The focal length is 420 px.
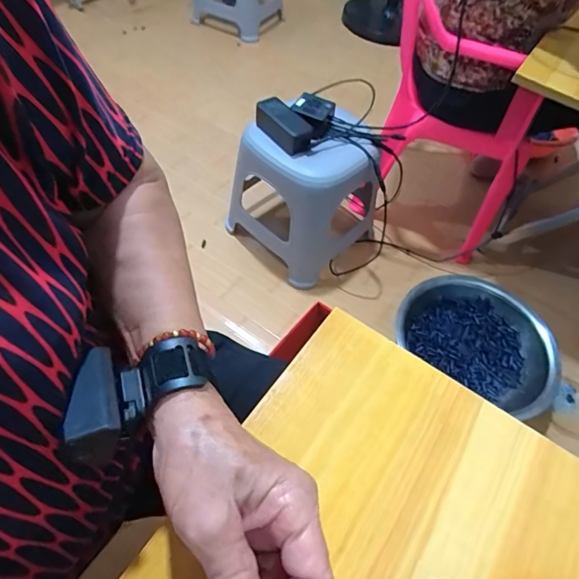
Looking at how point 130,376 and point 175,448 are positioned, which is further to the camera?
point 130,376

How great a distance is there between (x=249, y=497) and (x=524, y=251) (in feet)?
4.244

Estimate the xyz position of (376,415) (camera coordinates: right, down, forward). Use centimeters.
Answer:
(7.3, 10.6, 35.6)

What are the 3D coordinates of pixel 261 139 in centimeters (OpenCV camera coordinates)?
(-5.9, -31.6, 88.8)

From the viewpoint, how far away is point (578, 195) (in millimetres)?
1168

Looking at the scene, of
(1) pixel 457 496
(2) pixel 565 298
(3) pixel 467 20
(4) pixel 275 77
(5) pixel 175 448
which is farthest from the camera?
(4) pixel 275 77

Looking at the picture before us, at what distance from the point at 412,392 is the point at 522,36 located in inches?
30.00

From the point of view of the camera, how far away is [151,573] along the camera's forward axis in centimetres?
28.4

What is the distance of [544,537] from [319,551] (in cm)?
20.1

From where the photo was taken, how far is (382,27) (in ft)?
5.957

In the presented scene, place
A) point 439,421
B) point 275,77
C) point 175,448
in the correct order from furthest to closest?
point 275,77 > point 439,421 > point 175,448

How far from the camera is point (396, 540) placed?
1.015 feet

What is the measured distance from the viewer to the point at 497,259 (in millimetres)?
1180

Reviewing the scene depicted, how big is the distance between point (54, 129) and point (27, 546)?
25.9cm

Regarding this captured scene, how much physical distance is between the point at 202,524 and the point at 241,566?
0.104 feet

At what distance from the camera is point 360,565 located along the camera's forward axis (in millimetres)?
298

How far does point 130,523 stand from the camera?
16.49 inches

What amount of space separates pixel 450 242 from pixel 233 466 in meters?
1.122

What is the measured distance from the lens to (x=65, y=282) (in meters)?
0.249

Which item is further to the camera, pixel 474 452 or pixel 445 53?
pixel 445 53

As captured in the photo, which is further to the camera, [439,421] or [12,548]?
[439,421]

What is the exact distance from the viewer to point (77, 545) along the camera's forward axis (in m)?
0.317

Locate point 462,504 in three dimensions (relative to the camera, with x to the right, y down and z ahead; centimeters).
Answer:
(13.1, 16.3, 32.0)
